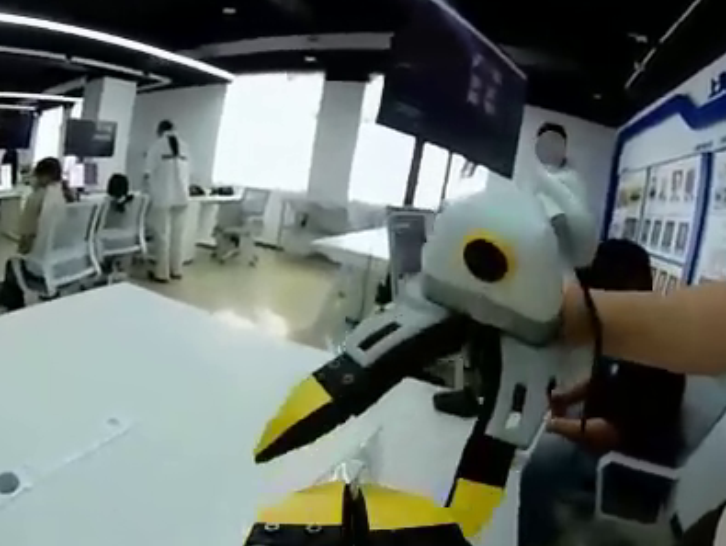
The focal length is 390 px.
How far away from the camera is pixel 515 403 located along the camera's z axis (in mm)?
172

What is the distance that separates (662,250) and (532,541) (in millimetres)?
2356

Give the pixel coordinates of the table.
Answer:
(34, 469)

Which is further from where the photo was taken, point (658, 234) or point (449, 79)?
point (658, 234)

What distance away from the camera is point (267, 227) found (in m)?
5.274

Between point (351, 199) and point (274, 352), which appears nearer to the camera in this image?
point (274, 352)

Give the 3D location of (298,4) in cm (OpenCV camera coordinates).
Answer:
(-61.5, -269.8, 318.5)

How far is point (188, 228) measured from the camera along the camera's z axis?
391.6cm

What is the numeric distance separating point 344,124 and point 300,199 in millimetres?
1199

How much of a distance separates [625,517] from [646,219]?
9.086 ft

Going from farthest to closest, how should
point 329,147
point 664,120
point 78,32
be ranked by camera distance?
point 329,147, point 78,32, point 664,120

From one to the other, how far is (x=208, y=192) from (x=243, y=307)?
88.92 inches

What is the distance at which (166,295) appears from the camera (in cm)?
319.7

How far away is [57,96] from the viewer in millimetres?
4888

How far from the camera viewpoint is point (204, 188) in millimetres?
4736

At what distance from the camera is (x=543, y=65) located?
321.4cm

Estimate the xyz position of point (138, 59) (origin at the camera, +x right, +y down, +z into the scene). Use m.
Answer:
(-3.355, -3.326, 4.561)

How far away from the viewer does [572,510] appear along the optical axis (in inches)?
37.68
